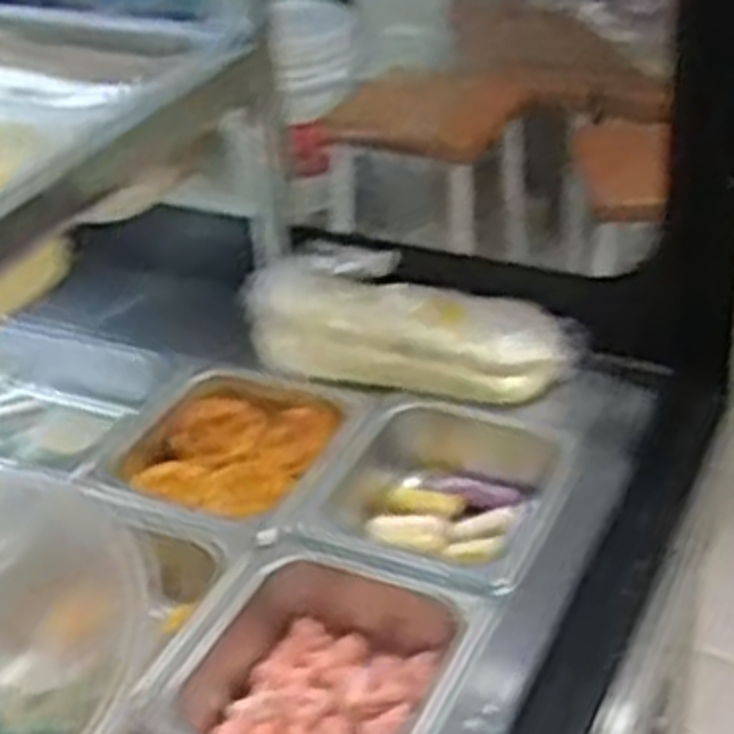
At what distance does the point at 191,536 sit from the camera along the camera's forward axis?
0.85 meters

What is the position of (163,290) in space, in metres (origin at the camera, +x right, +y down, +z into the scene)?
(-0.182, -0.069, 1.133)

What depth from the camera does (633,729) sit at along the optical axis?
0.96 metres

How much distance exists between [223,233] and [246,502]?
299 mm

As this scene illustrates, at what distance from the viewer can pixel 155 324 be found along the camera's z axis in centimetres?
114.3

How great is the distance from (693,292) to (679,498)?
5.98 inches

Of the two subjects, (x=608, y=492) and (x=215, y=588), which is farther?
(x=608, y=492)

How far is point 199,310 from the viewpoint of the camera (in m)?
1.14

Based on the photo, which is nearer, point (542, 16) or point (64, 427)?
point (64, 427)

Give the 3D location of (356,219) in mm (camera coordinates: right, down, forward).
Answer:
(-22, -298, 2535)

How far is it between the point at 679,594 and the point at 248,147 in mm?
995

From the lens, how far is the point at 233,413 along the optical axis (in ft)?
3.21

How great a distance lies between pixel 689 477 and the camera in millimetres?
916

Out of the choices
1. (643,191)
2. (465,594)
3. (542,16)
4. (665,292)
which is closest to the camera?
(465,594)

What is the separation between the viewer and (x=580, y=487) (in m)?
0.93

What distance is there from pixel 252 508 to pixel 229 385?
127mm

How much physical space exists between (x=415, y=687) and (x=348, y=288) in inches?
13.24

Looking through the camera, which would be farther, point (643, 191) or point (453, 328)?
point (643, 191)

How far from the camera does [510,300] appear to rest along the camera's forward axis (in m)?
0.97

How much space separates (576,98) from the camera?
2.34 m

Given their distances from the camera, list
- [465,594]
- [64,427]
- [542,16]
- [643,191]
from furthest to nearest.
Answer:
1. [542,16]
2. [643,191]
3. [64,427]
4. [465,594]

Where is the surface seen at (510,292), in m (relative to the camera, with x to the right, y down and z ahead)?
(0.112, -0.058, 0.978)

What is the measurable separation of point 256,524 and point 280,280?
8.98 inches
